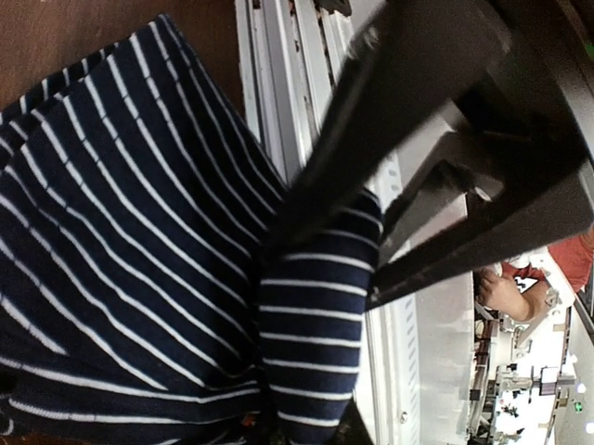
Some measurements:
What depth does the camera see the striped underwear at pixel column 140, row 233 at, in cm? 7.1
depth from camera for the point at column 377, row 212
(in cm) 8.1
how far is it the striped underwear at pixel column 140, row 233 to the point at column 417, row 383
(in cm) 26.0
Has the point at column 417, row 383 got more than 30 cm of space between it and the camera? No.
